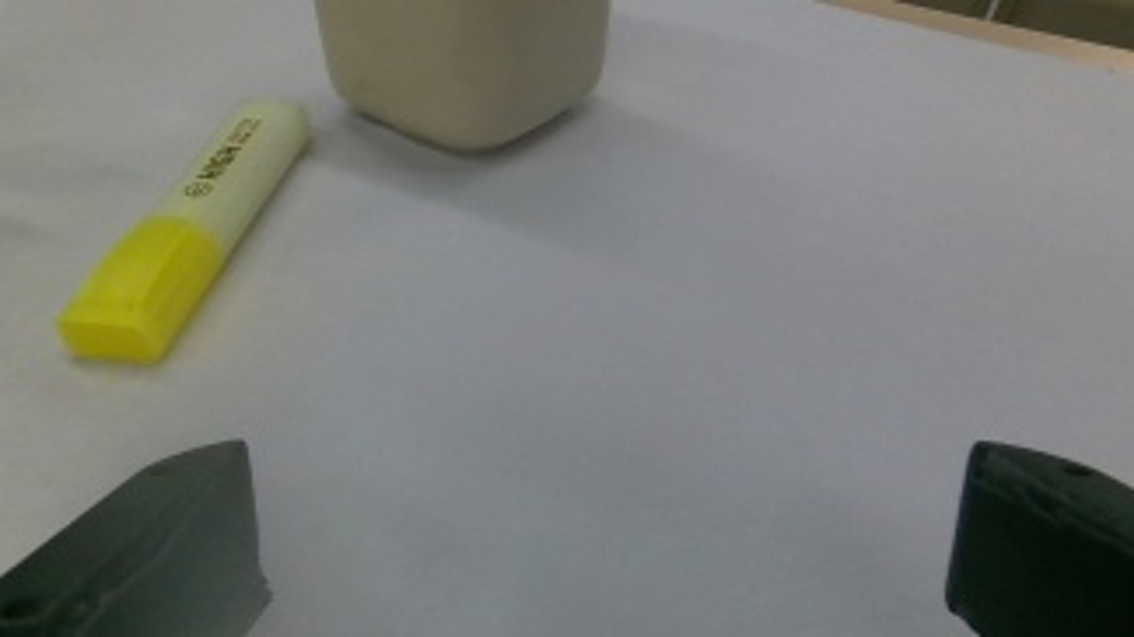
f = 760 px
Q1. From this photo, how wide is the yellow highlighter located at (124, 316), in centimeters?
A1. Approximately 2.2cm.

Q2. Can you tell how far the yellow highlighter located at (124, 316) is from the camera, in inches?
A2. Approximately 6.8in.

